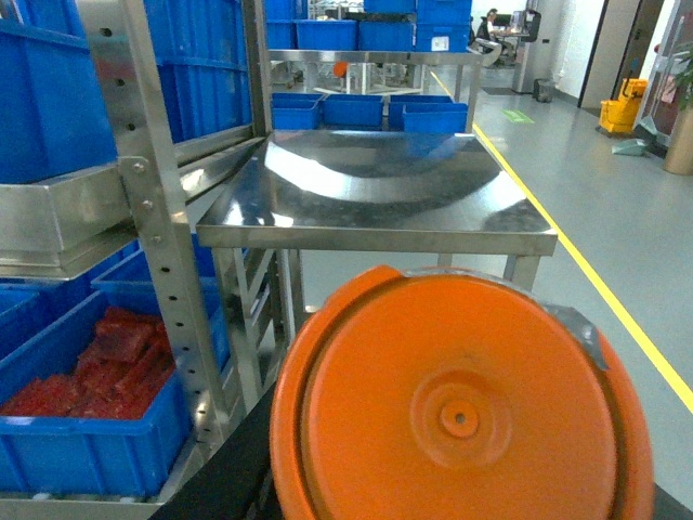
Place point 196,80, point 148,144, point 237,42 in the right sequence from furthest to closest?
point 237,42
point 196,80
point 148,144

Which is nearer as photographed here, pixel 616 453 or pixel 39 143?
pixel 616 453

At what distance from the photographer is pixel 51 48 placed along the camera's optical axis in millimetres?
526

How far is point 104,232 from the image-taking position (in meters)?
0.523

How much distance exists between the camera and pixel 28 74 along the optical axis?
0.497 meters

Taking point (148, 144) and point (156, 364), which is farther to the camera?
point (156, 364)

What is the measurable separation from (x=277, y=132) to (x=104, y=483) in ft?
2.881

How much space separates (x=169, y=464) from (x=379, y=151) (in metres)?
0.784

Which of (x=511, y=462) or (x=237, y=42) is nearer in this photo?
(x=511, y=462)

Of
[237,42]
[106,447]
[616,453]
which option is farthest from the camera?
[237,42]

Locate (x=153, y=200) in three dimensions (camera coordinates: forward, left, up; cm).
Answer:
(55.0, 25.6, 8.8)

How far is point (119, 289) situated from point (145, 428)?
21.43 inches

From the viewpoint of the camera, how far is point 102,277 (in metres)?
1.127

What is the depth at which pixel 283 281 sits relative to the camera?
1.380 m

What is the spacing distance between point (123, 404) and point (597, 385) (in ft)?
3.065

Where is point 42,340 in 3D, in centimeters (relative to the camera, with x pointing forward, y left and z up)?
(89.0, 64.2, -14.5)

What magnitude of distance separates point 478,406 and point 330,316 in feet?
0.096

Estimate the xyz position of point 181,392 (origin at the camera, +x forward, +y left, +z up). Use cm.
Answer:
(79.9, 31.9, -22.6)

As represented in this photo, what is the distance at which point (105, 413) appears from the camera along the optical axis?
812mm

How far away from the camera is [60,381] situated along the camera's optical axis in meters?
0.846

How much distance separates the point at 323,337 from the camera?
75 mm

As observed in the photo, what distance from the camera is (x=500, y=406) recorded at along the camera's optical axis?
74 mm

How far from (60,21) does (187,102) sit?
24.9 cm
